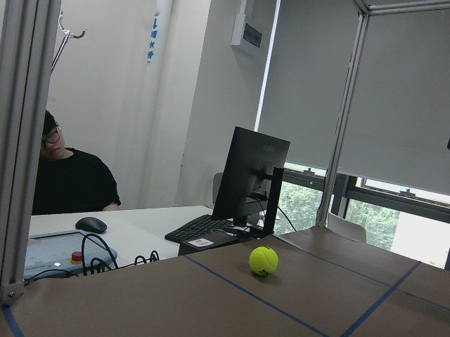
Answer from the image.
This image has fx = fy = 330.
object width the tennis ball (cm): 7
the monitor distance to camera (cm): 122
